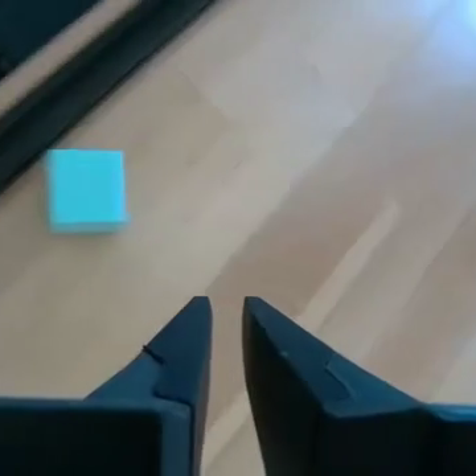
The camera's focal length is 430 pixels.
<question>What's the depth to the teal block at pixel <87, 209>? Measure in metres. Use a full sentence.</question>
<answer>Along the camera's viewing axis, the teal block at pixel <87, 209> is 0.181 metres out.</answer>
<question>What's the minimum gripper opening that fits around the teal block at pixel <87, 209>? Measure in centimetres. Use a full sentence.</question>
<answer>The real width of the teal block at pixel <87, 209> is roughly 3.1 centimetres.</answer>
